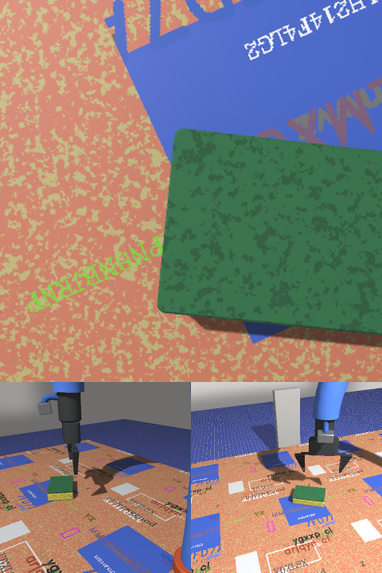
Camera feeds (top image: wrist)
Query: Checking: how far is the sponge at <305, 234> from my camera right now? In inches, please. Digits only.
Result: 7.4
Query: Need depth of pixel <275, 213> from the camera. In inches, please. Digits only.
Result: 7.4
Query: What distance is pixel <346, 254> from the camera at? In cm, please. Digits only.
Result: 18.8
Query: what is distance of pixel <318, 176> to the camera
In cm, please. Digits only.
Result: 18.8
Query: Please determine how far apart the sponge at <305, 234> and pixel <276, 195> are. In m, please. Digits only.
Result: 0.017
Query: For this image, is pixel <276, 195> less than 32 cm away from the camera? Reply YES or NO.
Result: YES
